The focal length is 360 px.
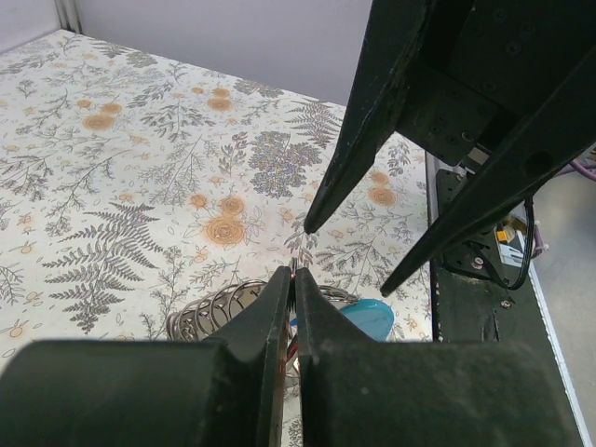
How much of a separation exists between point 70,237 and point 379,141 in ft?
1.077

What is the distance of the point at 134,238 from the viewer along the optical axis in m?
0.372

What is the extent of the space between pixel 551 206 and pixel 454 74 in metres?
0.523

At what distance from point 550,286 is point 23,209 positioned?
59.7cm

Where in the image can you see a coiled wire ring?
[212, 307]

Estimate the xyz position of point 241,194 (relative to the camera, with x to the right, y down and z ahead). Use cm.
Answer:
(-7.2, -4.2, 44.8)

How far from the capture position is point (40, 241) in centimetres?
34.8

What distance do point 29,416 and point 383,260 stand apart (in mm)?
401

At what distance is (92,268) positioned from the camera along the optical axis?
33.8 cm

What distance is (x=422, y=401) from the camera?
1.21 inches

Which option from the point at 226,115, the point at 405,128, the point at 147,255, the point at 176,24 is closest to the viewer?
the point at 405,128

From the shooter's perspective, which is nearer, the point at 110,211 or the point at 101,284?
the point at 101,284

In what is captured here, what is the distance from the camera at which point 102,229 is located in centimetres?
37.2

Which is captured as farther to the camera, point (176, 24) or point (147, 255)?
point (176, 24)

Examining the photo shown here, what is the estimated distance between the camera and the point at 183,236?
385 mm

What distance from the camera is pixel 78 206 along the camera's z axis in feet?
1.273

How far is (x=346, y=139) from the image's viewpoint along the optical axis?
153 millimetres

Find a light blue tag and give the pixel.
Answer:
(370, 317)

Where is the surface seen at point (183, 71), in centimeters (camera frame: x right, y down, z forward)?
(-20.9, -28.2, 64.7)
